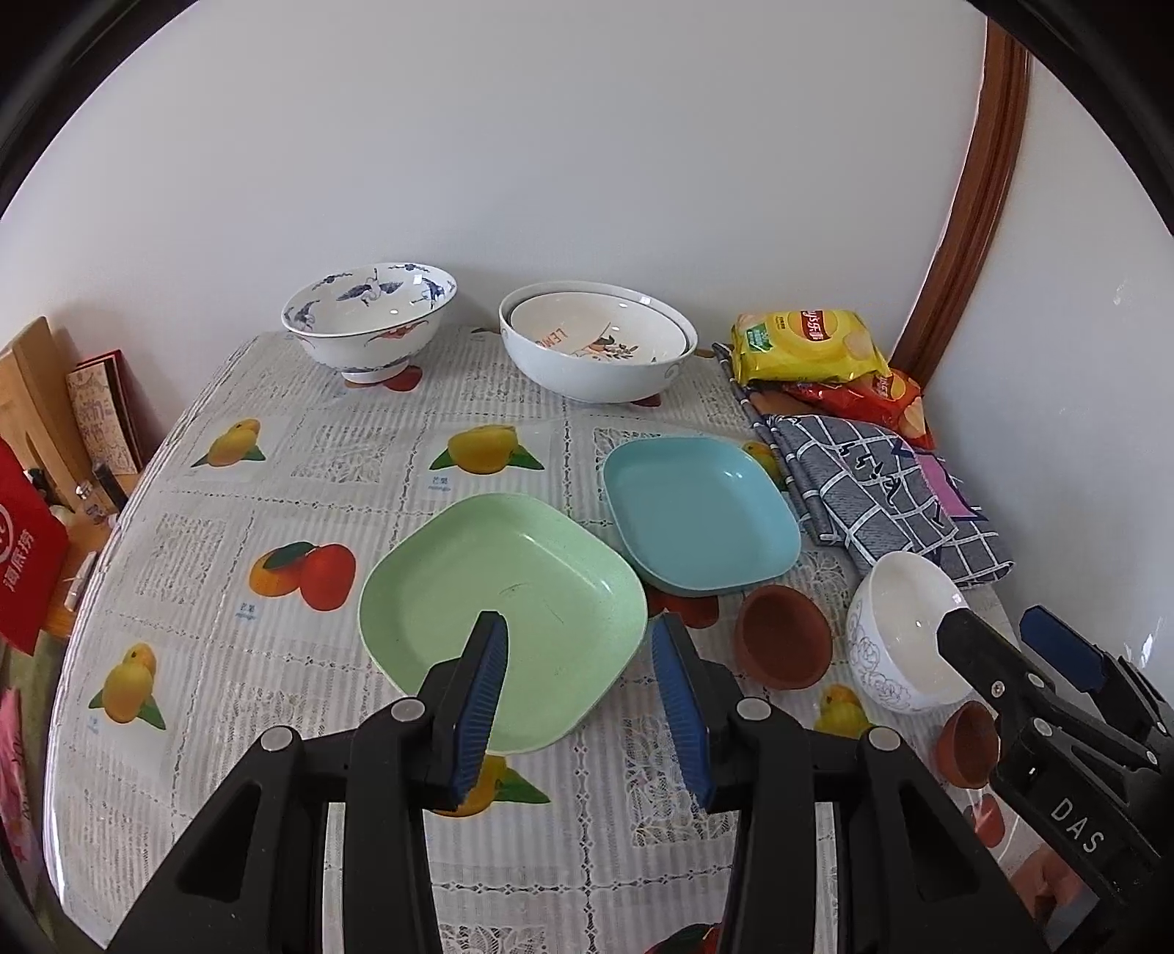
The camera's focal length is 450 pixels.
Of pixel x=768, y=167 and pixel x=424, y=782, pixel x=768, y=167 is higher.
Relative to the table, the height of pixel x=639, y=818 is 0 cm.
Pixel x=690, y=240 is 13 cm above the table.
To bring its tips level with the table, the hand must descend 13 cm.
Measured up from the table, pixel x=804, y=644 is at 2 cm.
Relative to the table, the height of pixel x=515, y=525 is 2 cm.
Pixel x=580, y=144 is 23 cm above the table.
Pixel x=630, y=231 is 13 cm above the table.
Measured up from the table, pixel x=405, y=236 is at 11 cm.
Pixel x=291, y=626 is 0 cm above the table.
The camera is 25 cm above the table.
